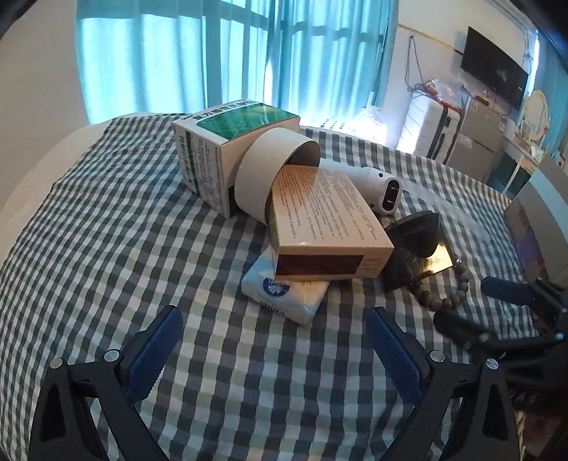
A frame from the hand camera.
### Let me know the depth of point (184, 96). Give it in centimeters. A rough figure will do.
74

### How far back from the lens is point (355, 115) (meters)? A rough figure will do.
1.67

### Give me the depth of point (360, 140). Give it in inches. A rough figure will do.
12

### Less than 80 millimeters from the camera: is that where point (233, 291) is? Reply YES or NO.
NO

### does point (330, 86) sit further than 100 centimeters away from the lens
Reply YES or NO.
YES

